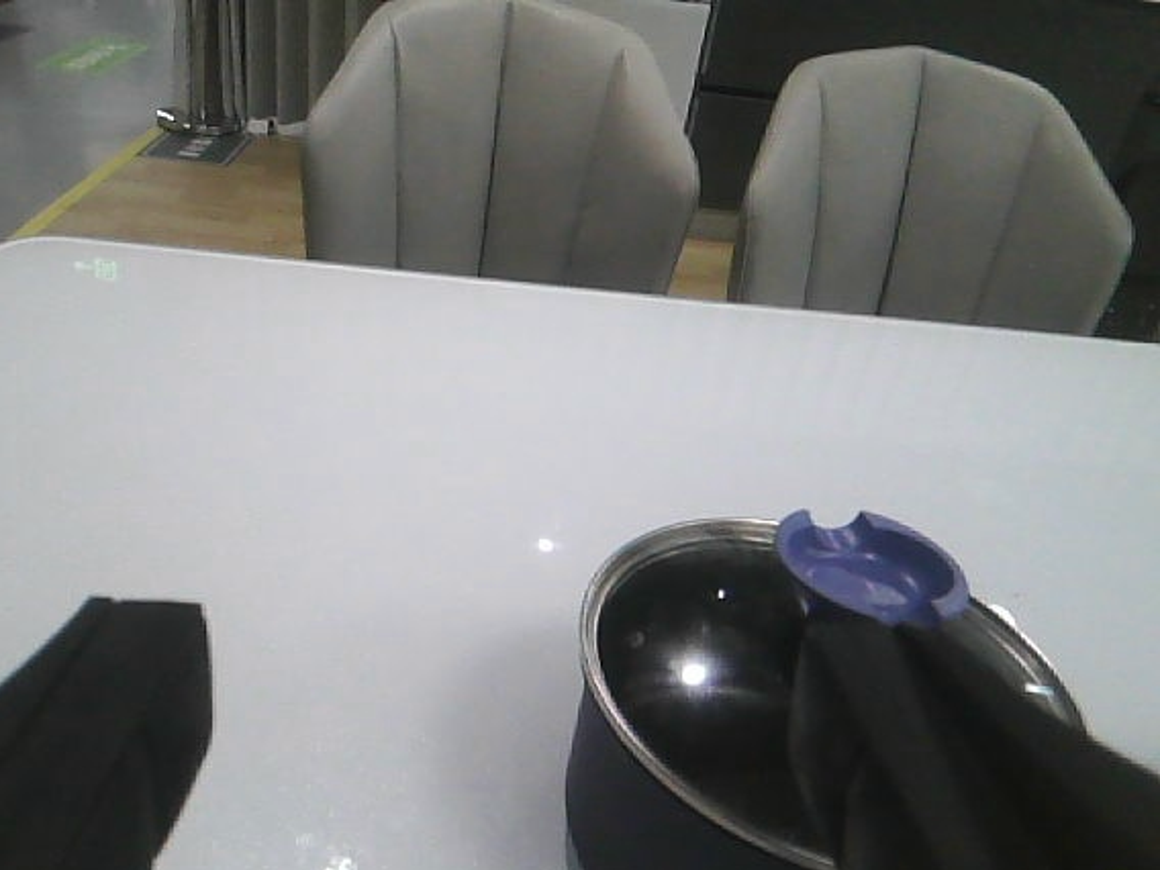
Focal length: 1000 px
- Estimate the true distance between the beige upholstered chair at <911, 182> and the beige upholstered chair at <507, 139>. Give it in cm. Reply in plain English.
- Straight-line distance, the beige upholstered chair at <911, 182> to the beige upholstered chair at <507, 139>: 52.2 cm.
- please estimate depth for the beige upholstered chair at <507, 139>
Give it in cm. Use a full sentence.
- Judging by eye, the beige upholstered chair at <507, 139> is 128.6 cm from the camera.
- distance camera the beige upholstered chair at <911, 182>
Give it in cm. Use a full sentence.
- In camera coordinates, the beige upholstered chair at <911, 182> has a depth of 129.4 cm.
